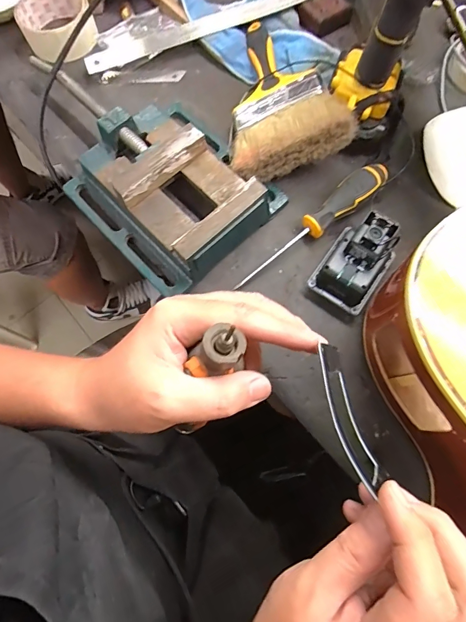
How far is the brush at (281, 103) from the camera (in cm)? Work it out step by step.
Edge pixels: (261, 22), (261, 181)
Real span across the view ≈ 16.7 cm
Apparent span = 181 - 22 = 159 px
Focal length ≈ 370 px
Distance from the camera = focal length × real span / apparent span = 370 × 16.7 / 159 = 38.9 cm
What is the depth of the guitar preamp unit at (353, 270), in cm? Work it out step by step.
Edge pixels: (386, 217), (330, 303)
Real span across the view ≈ 9.3 cm
Apparent span = √((386 - 330)² + (303 - 217)²) = 103 px
Distance from the camera = focal length × real span / apparent span = 370 × 9.3 / 103 = 33.4 cm
